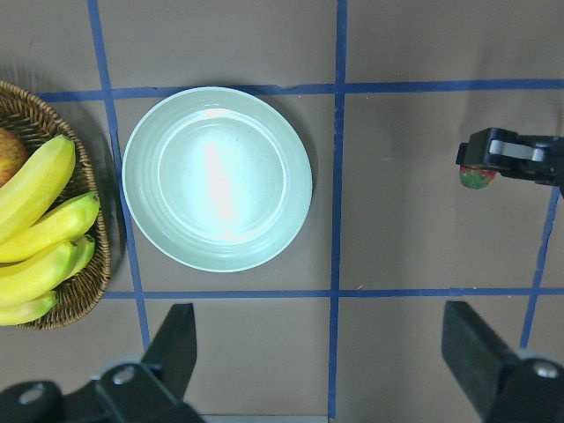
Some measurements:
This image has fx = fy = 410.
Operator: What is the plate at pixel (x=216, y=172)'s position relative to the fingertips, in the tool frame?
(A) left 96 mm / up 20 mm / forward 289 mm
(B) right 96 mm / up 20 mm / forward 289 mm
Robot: A
